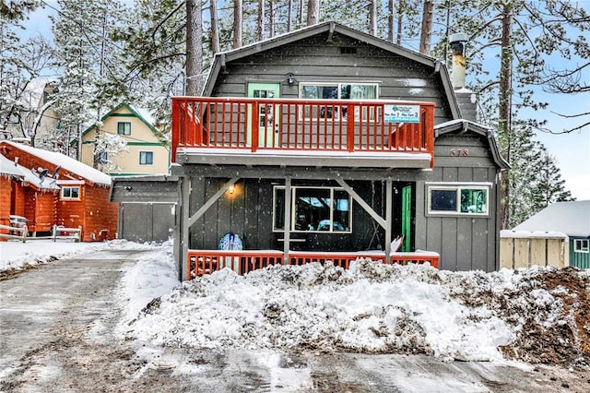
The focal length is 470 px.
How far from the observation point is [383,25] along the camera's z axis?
25.1 metres

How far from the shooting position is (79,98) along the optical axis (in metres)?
29.7

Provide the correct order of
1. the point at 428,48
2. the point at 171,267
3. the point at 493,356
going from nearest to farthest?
the point at 493,356
the point at 171,267
the point at 428,48

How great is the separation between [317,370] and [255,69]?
8.59 meters

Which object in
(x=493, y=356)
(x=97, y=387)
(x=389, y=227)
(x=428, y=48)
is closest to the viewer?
(x=97, y=387)

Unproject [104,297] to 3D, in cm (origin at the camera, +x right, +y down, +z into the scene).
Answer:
(-369, 196, 916)

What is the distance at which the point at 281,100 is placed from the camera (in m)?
8.90

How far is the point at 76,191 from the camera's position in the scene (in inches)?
955

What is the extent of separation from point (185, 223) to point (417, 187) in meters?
5.38

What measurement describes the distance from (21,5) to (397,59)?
9.00 metres

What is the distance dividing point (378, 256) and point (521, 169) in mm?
27399

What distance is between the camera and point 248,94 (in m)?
12.0

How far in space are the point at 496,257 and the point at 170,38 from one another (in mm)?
12422

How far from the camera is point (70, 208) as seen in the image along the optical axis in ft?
79.4

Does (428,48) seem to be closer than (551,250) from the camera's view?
No

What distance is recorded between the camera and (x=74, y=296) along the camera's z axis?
361 inches

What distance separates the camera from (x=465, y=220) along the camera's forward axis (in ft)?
36.2

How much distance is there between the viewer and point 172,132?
8758mm

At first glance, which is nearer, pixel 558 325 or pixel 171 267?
pixel 558 325

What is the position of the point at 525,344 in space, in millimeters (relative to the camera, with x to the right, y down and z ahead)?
(2995, 1927, 6148)

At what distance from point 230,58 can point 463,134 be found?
593 cm

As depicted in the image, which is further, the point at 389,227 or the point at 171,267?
the point at 171,267

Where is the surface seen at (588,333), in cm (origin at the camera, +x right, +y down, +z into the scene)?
(396, 185, 637)
